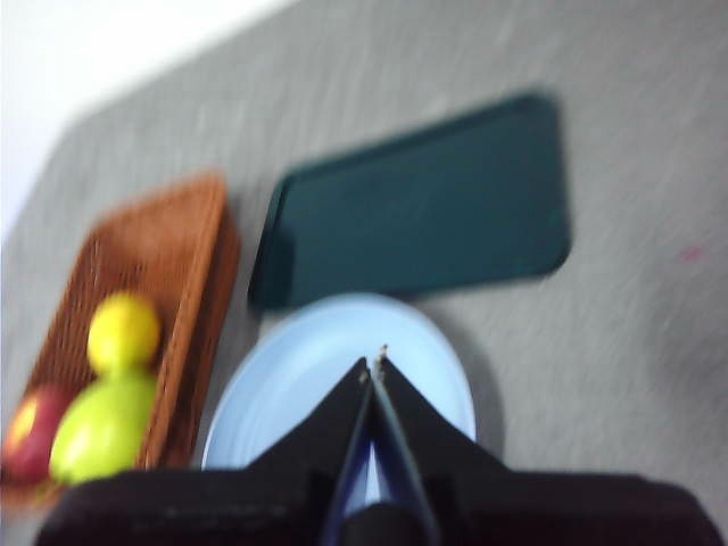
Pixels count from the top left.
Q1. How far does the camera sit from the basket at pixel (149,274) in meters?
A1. 0.534 metres from the camera.

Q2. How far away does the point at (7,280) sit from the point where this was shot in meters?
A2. The depth is 0.728 metres.

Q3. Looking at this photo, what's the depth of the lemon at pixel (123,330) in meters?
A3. The lemon at pixel (123,330) sits about 0.441 metres away.

